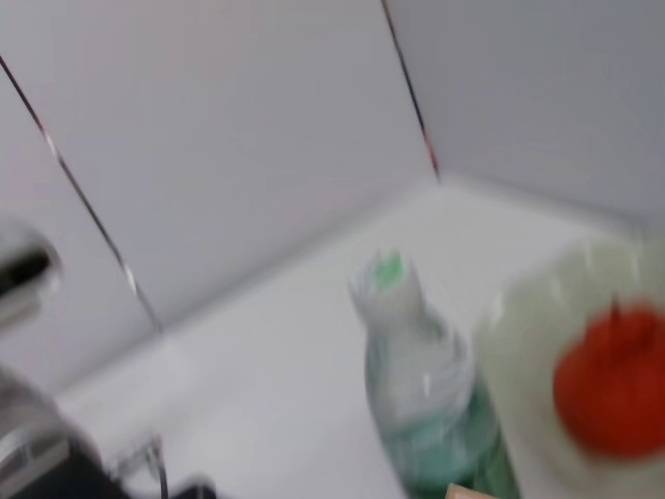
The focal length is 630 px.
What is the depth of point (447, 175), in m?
0.823
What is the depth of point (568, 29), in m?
0.525
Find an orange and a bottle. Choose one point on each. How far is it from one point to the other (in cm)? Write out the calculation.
Orange: at (613, 379), depth ≈ 36.7 cm
Bottle: at (428, 403), depth ≈ 29.7 cm
Gap in the image plane ≈ 11.6 cm
Depth gap = 36.7 - 29.7 = 7.0 cm
Total distance = √(gap in the image plane² + depth gap²) = √(11.6² + 7.0²) = 13.5 cm
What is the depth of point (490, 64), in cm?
63.4
